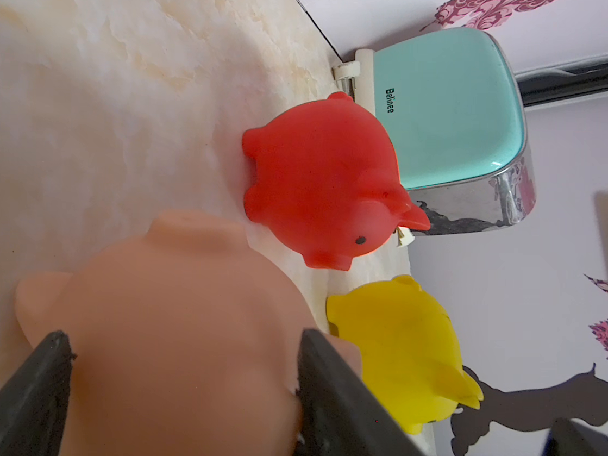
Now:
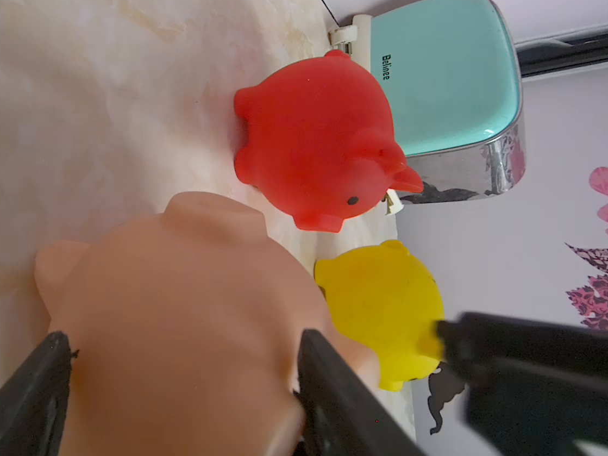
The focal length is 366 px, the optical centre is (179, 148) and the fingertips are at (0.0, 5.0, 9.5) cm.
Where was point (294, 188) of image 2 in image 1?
[302, 227]
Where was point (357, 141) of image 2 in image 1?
[362, 182]
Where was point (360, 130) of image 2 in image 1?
[364, 171]
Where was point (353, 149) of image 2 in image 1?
[359, 190]
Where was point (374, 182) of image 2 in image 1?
[380, 222]
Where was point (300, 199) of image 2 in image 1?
[308, 238]
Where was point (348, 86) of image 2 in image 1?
[350, 128]
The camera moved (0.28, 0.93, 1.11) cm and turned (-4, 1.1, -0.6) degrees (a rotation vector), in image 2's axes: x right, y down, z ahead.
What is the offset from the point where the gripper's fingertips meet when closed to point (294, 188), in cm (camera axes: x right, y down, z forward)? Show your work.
In image 1: (302, 227)
Lens distortion: small, but non-square pixels can throw off triangulation
Depth by eye ≈ 24.4 cm
Right of the camera ≈ 7.7 cm
Down from the camera ≈ 2.5 cm
Offset = (right, down, depth) − fingertips = (7.7, 2.5, 24.4) − (0.0, 5.0, 9.5) = (7.7, -2.5, 14.9) cm
If I closed now, would that point be between the fingertips? no
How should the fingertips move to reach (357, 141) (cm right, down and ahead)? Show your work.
In image 1: (362, 182)
Lens distortion: small, but non-square pixels can throw off triangulation
Depth by eye ≈ 22.4 cm
Right of the camera = (x − centre x) × depth / focal length = (357 − 179) × 22.4 / 366 = 10.9 cm
Down from the camera = (y − centre y) × depth / focal length = (141 − 148) × 22.4 / 366 = -0.4 cm
Offset = (right, down, depth) − fingertips = (10.9, -0.4, 22.4) − (0.0, 5.0, 9.5) = (10.9, -5.4, 12.9) cm
If I closed now, would that point be between the fingertips? no
